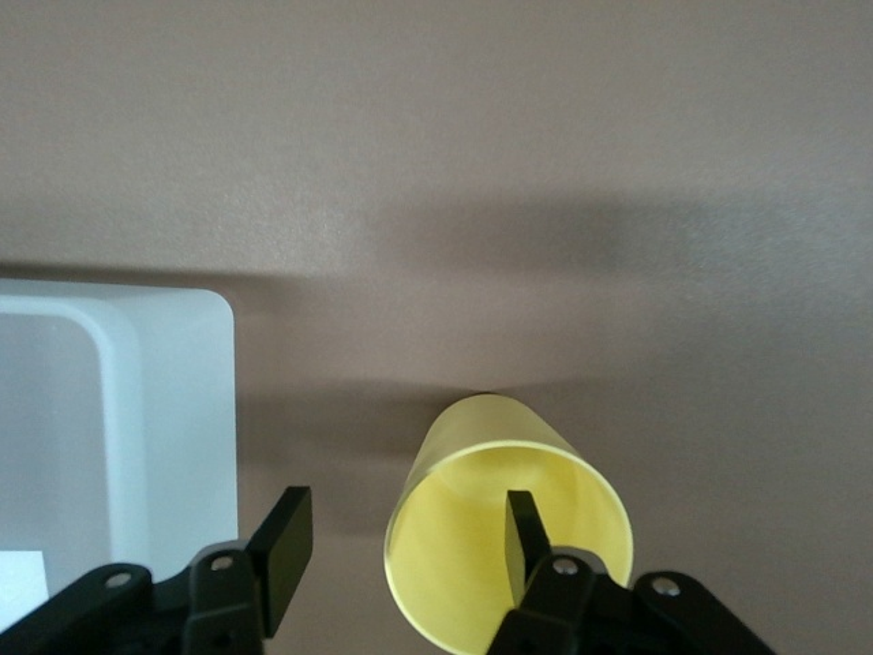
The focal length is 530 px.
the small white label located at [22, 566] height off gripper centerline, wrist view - 57mm down
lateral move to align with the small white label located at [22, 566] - 190mm left
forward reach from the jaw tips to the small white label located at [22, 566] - 83mm
